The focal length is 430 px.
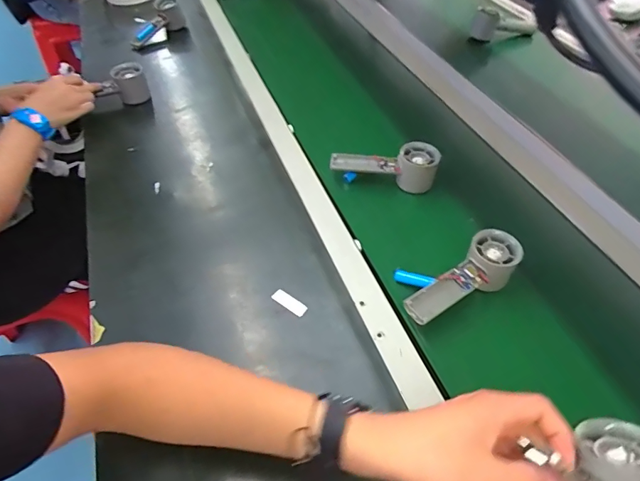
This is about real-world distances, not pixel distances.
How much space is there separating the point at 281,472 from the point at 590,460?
0.849ft

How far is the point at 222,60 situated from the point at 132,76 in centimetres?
20.9

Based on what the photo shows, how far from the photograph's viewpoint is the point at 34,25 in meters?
1.64

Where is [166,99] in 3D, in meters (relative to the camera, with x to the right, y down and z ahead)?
(-0.290, -0.268, 0.824)

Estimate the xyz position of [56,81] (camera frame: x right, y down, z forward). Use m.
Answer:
(-0.423, -0.255, 0.699)

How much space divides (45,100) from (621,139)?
113.2 centimetres

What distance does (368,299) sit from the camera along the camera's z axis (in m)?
0.53

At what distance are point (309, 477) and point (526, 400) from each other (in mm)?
209

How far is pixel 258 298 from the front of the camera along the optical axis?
534mm

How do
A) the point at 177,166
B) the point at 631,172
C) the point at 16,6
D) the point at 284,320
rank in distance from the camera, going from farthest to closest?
the point at 16,6
the point at 631,172
the point at 177,166
the point at 284,320

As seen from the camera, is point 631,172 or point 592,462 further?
point 631,172

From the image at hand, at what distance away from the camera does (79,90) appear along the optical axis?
0.75 meters

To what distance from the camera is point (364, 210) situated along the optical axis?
0.69 metres

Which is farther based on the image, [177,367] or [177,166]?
[177,166]

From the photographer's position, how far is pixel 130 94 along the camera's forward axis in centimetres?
80.0

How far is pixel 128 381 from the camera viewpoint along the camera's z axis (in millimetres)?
365

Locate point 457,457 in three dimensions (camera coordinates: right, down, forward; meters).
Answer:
(0.098, 0.154, 0.310)

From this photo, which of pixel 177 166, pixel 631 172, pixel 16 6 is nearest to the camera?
pixel 177 166

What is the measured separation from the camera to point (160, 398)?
0.37 metres

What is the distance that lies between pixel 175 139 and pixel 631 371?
814 millimetres

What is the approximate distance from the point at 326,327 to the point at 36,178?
66.1 cm

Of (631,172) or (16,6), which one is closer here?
(631,172)

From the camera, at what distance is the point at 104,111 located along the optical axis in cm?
81.4
